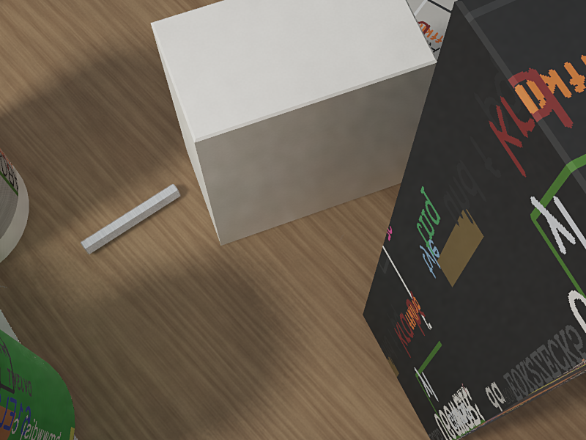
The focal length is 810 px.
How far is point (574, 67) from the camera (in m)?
0.136
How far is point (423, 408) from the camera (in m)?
0.308
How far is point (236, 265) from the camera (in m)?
0.349
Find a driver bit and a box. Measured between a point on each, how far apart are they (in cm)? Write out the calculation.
Driver bit: at (130, 218), depth ≈ 35.1 cm
Box: at (294, 103), depth ≈ 26.5 cm
Difference across the image ≈ 8.0 cm
Depth difference = 35.1 - 26.5 = 8.6 cm
Distance = sqrt(difference across the image^2 + depth difference^2) = sqrt(8.0^2 + 8.6^2) = 11.7 cm
